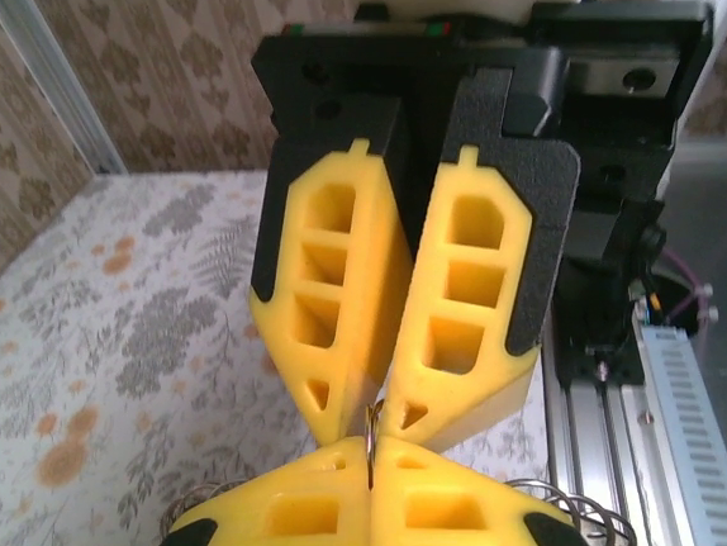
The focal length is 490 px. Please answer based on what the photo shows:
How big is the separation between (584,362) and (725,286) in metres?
0.184

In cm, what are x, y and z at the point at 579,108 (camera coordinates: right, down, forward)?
(5.1, -3.9, 11.7)

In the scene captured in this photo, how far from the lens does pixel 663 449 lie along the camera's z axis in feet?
1.271

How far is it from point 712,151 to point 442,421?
2.400 ft

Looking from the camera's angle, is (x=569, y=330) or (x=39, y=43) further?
(x=39, y=43)

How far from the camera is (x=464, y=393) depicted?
0.091 m

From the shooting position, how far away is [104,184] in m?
0.819

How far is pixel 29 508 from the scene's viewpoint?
16.71 inches

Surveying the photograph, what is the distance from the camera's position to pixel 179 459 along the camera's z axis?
439mm

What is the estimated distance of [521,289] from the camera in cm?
9.0

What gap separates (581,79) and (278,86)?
69mm

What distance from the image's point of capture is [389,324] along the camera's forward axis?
0.122 meters

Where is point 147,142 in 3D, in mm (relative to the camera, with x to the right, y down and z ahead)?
(-378, -228, 860)

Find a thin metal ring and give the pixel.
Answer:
(370, 428)

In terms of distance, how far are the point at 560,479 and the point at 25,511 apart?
45.5cm

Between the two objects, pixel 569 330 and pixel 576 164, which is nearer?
pixel 576 164

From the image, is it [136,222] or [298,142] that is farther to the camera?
[136,222]

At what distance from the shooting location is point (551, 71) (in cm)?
9.6
